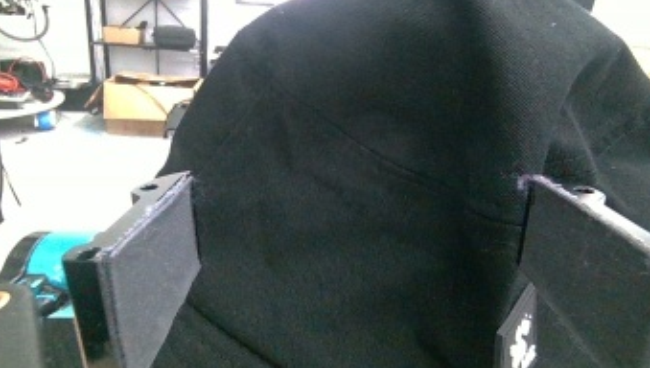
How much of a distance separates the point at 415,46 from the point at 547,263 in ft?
0.252

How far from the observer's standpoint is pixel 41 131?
230.0 centimetres

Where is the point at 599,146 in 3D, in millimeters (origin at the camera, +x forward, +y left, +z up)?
(152, -100, 14)

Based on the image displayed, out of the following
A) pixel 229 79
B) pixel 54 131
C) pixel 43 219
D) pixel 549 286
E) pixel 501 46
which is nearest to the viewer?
pixel 549 286

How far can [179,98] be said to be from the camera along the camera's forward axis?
2336 mm

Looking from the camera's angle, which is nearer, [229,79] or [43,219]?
[229,79]

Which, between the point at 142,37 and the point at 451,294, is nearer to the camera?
the point at 451,294

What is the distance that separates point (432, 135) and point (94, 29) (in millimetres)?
3261

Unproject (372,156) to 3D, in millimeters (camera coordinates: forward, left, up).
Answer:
(145, -16, 10)

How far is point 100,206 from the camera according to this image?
0.318 m

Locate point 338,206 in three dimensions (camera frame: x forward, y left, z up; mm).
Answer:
(148, -5, -8)

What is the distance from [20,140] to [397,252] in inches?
100.62

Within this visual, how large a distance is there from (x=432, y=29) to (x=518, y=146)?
4.8cm

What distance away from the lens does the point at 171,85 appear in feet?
7.910

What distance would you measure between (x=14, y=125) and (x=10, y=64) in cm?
48.6

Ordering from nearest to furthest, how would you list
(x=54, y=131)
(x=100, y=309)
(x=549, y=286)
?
(x=100, y=309)
(x=549, y=286)
(x=54, y=131)

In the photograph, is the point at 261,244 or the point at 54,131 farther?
the point at 54,131

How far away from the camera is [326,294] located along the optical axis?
0.147 m

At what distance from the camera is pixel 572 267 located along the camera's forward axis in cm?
8.1

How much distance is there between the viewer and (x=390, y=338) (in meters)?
0.142

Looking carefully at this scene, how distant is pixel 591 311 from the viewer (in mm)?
76

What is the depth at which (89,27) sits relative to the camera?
8.390 feet
